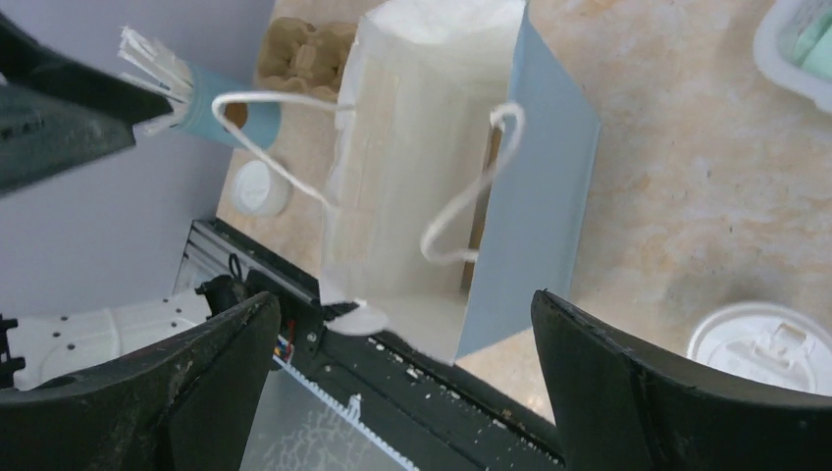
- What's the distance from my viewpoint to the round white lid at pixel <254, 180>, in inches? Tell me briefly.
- 27.2 in.
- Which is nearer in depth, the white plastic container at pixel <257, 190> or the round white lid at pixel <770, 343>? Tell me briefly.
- Closer: the round white lid
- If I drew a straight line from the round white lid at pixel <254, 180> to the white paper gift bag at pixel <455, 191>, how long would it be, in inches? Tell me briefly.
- They're about 15.3 in apart.
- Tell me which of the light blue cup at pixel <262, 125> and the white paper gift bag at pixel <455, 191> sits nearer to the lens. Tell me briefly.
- Should be the white paper gift bag.
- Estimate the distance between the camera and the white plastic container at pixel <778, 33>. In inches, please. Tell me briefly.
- Roughly 11.9 in.
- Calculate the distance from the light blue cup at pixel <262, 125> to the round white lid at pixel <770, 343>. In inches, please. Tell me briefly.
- It comes to 27.6 in.
